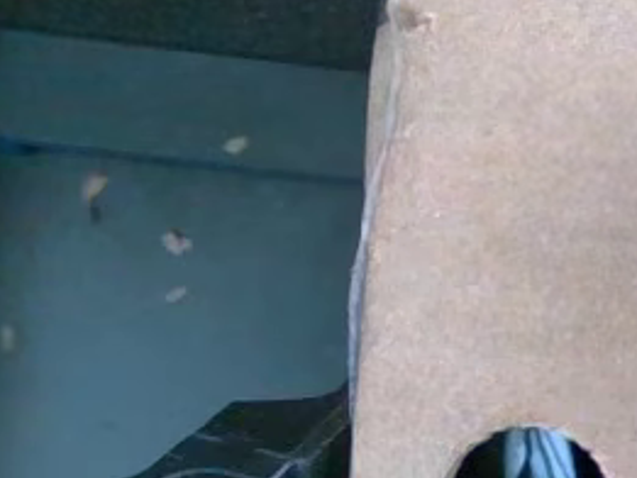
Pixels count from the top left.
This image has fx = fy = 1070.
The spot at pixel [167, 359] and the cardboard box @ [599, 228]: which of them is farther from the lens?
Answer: spot at pixel [167, 359]
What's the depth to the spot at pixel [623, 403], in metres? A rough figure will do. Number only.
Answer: 0.12
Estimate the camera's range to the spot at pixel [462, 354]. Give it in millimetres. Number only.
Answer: 120
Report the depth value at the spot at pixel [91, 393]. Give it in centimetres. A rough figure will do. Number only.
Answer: 38
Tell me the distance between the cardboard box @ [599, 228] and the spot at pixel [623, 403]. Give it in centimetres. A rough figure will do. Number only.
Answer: 2
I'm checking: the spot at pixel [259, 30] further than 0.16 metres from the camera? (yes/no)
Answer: yes
